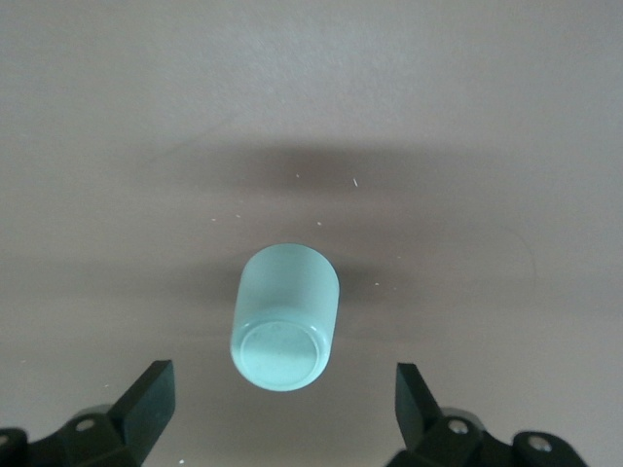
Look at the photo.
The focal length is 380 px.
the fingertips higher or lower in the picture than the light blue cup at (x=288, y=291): Lower.
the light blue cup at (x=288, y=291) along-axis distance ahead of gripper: 6.4 centimetres.
